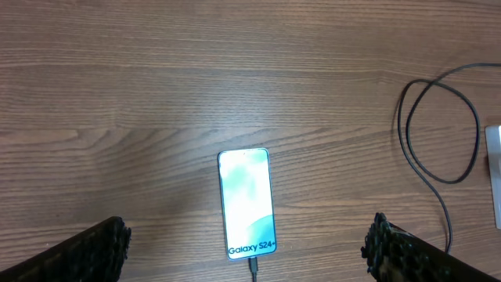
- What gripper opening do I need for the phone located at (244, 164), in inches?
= 2.9
